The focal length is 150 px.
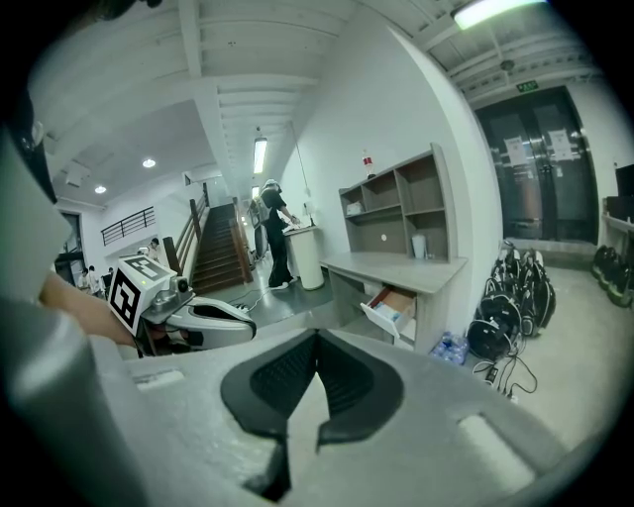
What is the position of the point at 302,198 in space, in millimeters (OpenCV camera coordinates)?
(-284, -965, 2475)

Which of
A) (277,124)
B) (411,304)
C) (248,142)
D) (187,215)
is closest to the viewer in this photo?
(411,304)

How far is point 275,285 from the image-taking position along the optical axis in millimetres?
2154

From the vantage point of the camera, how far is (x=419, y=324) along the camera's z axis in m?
0.581

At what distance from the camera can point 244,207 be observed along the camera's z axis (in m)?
4.548

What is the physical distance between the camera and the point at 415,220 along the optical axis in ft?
2.824

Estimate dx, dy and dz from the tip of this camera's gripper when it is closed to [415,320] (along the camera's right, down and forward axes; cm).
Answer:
(44.7, 24.8, 47.6)

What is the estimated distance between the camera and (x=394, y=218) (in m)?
1.016

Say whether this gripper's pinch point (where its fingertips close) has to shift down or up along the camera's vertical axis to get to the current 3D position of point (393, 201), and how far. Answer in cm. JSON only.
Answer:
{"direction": "up", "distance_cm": 43.4}

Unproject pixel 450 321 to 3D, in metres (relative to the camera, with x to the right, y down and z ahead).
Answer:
(0.842, 0.431, 0.731)

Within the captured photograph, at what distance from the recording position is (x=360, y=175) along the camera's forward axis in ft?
3.920

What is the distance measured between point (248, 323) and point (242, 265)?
2.913m

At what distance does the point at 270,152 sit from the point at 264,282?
2751mm

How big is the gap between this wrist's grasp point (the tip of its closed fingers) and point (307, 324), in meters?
1.424

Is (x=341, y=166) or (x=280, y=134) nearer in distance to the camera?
(x=341, y=166)

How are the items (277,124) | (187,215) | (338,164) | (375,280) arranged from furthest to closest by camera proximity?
(187,215) > (277,124) > (338,164) > (375,280)

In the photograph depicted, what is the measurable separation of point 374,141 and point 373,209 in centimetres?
53.7

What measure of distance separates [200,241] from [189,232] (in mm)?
437

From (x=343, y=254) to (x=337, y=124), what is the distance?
52.19 inches

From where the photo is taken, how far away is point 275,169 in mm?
3477

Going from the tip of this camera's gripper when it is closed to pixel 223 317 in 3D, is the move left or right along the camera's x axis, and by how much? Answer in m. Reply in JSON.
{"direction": "left", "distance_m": 0.126}

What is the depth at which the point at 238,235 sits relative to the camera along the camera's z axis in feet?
8.746

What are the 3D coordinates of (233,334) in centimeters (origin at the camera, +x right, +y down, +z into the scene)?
(-10.0, 9.3, 14.9)

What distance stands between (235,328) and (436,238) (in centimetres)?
102.6

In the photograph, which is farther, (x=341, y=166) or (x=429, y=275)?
(x=341, y=166)

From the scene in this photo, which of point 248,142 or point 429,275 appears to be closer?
point 429,275

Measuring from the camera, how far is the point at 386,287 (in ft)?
2.428
